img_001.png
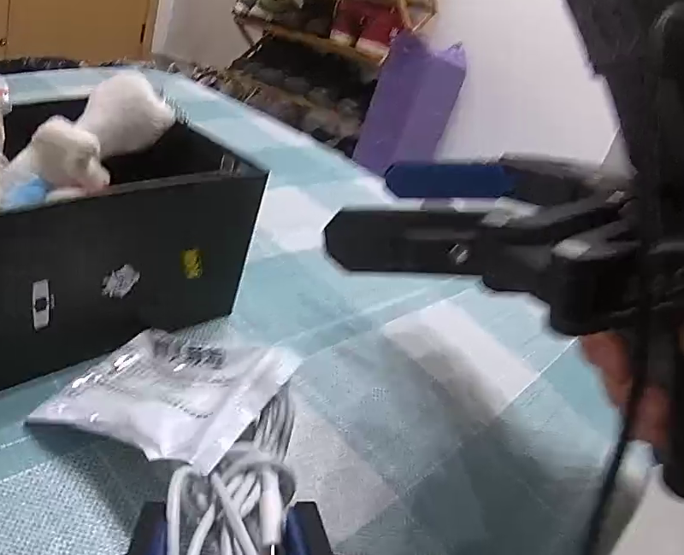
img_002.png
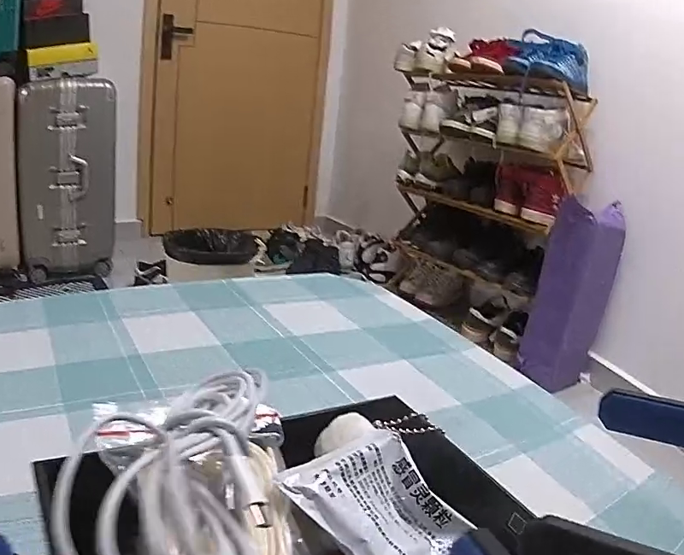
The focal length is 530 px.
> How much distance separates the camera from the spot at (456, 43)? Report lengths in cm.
182.0
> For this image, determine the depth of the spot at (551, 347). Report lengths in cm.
142.5
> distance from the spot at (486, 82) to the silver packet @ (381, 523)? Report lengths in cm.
165.2
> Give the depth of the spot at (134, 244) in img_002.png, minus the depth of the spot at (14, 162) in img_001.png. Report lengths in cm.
200.8
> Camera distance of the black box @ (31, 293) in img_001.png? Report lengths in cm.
15.1
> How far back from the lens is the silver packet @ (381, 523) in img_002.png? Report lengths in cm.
18.1
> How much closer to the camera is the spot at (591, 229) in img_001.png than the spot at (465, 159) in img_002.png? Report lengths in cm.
171.1
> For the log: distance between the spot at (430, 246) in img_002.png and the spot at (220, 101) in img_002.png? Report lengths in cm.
122.5
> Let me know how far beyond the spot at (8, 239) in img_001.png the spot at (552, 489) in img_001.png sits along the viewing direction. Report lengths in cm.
9.5
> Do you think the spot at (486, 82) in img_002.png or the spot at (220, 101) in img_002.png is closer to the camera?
spot at (486, 82) in img_002.png
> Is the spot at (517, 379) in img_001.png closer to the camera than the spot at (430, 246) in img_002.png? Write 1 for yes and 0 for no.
1
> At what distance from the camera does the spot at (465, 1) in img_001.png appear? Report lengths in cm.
145.3
